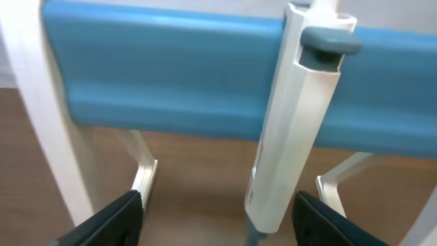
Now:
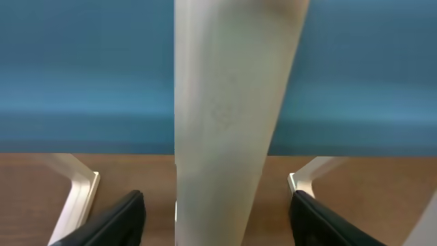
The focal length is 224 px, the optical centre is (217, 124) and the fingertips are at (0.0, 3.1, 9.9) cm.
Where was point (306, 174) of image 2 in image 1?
[333, 177]
